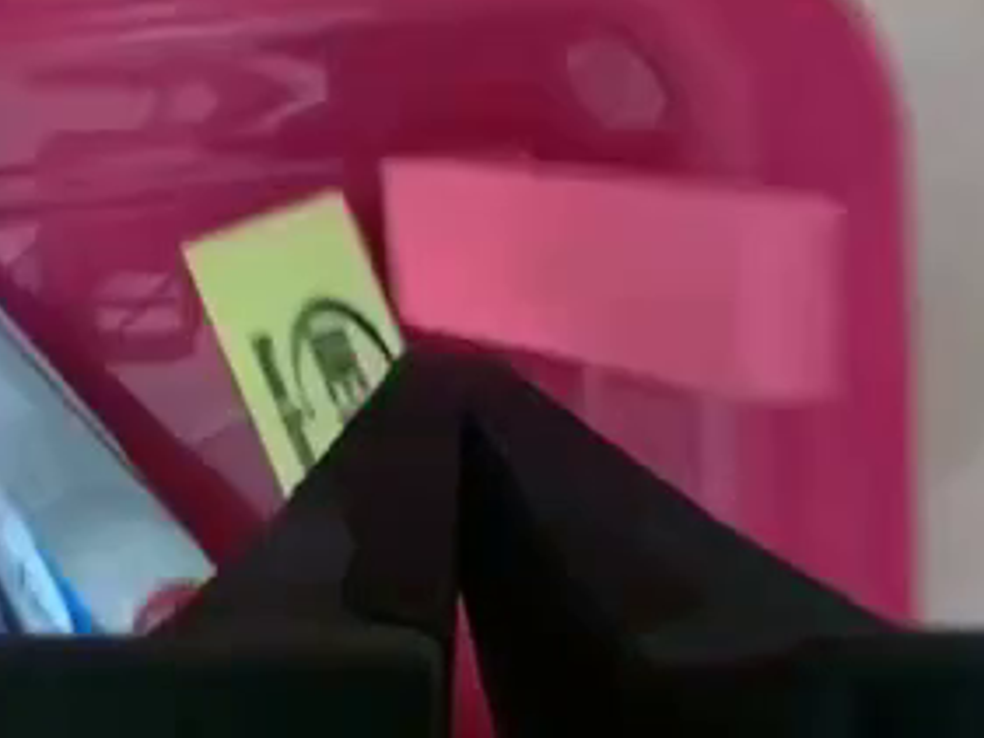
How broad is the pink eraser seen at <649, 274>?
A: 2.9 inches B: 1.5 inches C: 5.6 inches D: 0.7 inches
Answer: D
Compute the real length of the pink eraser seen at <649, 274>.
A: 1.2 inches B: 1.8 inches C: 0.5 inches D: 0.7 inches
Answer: B
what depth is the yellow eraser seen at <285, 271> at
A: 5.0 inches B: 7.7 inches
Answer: A
